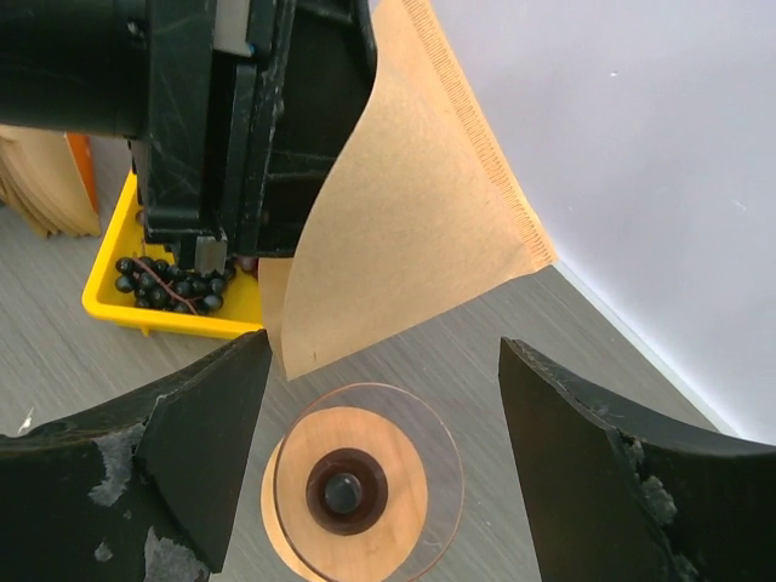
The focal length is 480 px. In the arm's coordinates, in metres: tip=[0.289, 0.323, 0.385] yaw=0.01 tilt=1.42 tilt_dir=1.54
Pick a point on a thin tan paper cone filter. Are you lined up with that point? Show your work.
Thin tan paper cone filter: at (421, 223)
Where the gripper would land, going straight down: (305, 473)
Error right in the image ≈ 0.003 m
Error up in the image ≈ 0.023 m
Image right, in the arm's axes = (cos(yaw), sin(yaw)) = (cos(0.01), sin(0.01)) = (1.000, 0.010)
Image up, in the arm's axes = (-sin(yaw), cos(yaw)) = (-0.010, 1.000)
Move = error right · image right + error up · image up = 0.003 · (1.000, 0.010) + 0.023 · (-0.010, 1.000) = (0.003, 0.023) m
Target = tip + move = (0.289, 0.323) + (0.003, 0.023) = (0.292, 0.346) m
Length of the move = √(0.003² + 0.023²) = 0.023 m
Lined up (within 0.02 m)? 0.023 ≥ 0.02, so no
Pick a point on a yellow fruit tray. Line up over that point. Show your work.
Yellow fruit tray: at (119, 303)
Where the gripper would land, going straight down: (305, 473)
Error right in the image ≈ -0.185 m
Error up in the image ≈ 0.163 m
Image right, in the arm's axes = (cos(yaw), sin(yaw)) = (cos(0.01), sin(0.01)) = (1.000, 0.010)
Image up, in the arm's axes = (-sin(yaw), cos(yaw)) = (-0.010, 1.000)
Move = error right · image right + error up · image up = -0.185 · (1.000, 0.010) + 0.163 · (-0.010, 1.000) = (-0.187, 0.161) m
Target = tip + move = (0.289, 0.323) + (-0.187, 0.161) = (0.102, 0.484) m
Length of the move = √((-0.187)² + 0.161²) = 0.247 m
Lined up before the move (within 0.02 m)? 0.247 ≥ 0.02, so no
